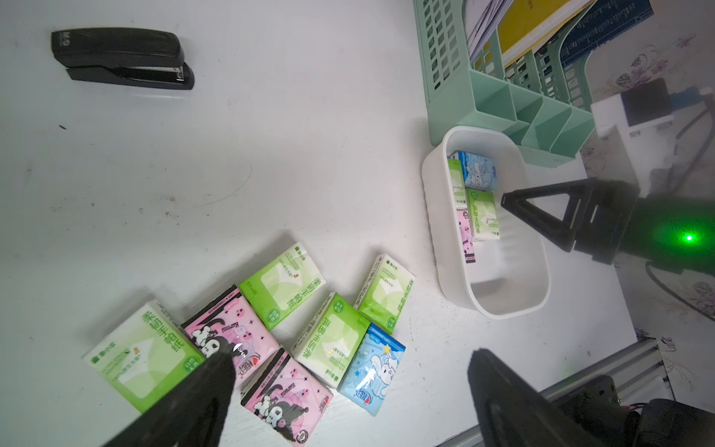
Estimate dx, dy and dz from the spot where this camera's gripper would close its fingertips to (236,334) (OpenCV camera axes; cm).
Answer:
(-10.8, 4.8, 13.7)

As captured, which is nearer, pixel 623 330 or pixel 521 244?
pixel 521 244

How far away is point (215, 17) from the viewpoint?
318 millimetres

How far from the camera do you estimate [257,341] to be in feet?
0.779

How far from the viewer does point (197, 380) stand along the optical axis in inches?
3.01

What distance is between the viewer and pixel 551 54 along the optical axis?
1.538 feet

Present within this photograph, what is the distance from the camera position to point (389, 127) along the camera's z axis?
38.8cm

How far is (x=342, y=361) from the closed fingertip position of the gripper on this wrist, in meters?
0.187

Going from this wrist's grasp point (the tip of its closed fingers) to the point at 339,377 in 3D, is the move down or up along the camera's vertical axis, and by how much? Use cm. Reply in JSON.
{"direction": "down", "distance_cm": 10.1}

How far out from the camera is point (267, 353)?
239 millimetres

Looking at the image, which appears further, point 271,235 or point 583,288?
point 583,288

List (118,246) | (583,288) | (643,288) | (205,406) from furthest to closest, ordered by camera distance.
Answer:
(643,288) > (583,288) > (118,246) > (205,406)

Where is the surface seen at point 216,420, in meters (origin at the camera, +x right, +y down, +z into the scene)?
(-0.046, 0.063, 0.084)

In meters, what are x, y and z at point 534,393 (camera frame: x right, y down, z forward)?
(0.052, 0.046, 0.071)

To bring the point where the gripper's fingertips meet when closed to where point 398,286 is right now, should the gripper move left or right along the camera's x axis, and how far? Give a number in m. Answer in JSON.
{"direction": "right", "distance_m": 0.055}

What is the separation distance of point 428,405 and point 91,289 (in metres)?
0.379

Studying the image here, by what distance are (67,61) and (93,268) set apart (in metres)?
0.180

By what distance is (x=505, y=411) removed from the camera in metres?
0.076

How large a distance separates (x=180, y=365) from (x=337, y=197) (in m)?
0.225

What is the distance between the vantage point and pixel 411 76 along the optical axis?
1.411 feet

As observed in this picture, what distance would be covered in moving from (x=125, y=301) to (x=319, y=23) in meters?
0.412

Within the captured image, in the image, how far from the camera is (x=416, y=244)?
14.21 inches

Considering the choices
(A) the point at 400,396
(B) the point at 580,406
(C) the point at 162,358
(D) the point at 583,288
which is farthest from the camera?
(D) the point at 583,288

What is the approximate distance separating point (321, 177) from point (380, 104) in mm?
158

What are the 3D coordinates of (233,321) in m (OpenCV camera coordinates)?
(-0.111, 0.088, 0.233)

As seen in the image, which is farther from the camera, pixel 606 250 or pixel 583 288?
pixel 583 288

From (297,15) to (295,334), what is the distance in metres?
0.410
